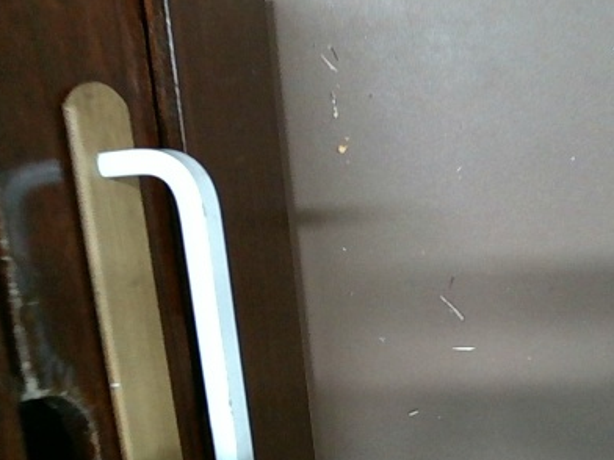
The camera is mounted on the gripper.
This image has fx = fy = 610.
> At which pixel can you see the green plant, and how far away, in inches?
green plant not found
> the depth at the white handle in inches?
7.2
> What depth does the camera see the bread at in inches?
no bread in view
